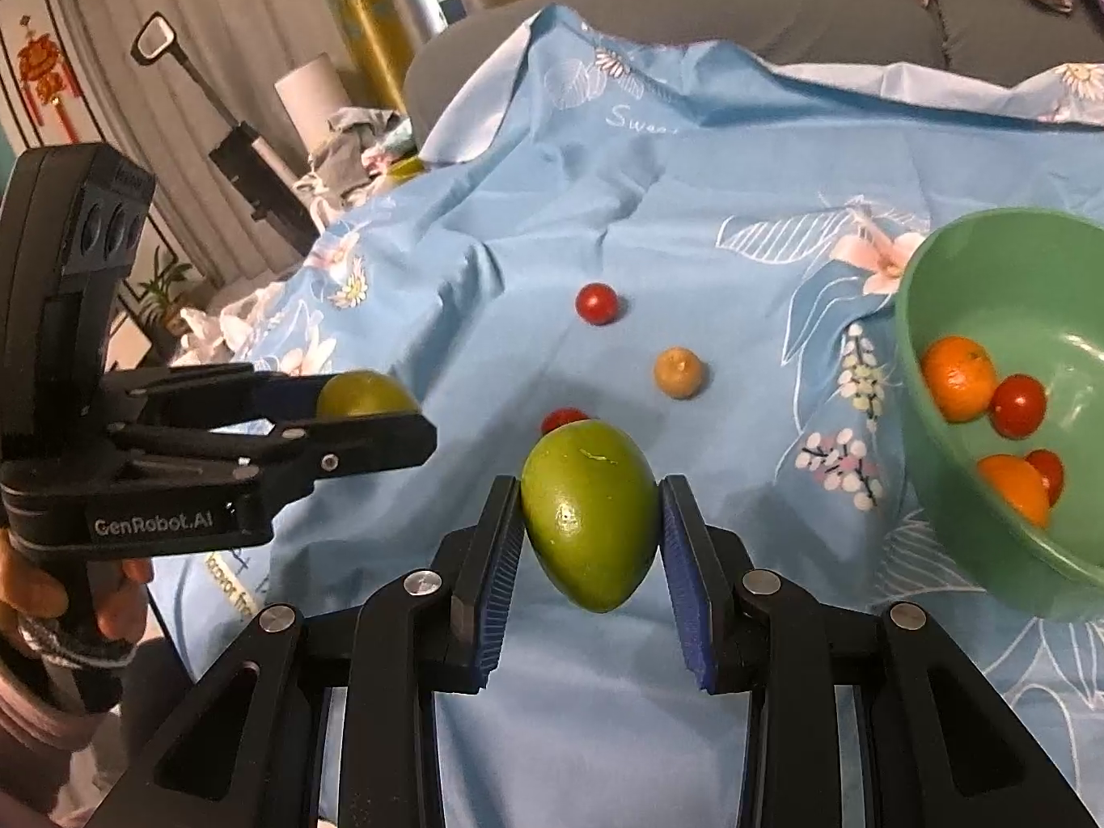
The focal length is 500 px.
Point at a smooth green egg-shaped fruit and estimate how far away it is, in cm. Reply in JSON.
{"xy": [591, 509], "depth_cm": 9.9}
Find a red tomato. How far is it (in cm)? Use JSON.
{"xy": [1018, 407], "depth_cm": 16.6}
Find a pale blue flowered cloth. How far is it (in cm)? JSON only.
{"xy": [757, 199], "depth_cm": 37.1}
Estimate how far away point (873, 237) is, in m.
0.268
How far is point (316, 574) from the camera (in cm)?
20.9
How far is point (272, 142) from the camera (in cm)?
124.3
